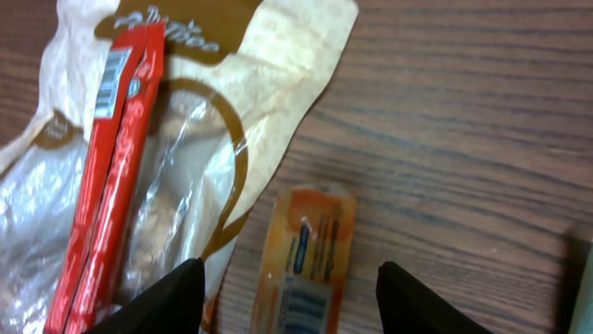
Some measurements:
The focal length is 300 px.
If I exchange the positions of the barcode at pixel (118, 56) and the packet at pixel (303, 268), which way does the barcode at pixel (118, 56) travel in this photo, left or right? Right
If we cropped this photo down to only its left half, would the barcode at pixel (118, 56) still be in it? Yes
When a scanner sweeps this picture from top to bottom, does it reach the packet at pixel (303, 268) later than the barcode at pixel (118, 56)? Yes
